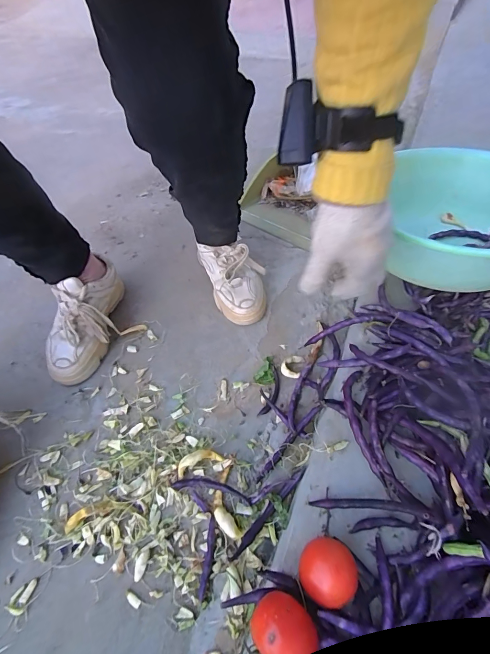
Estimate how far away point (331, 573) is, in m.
0.313
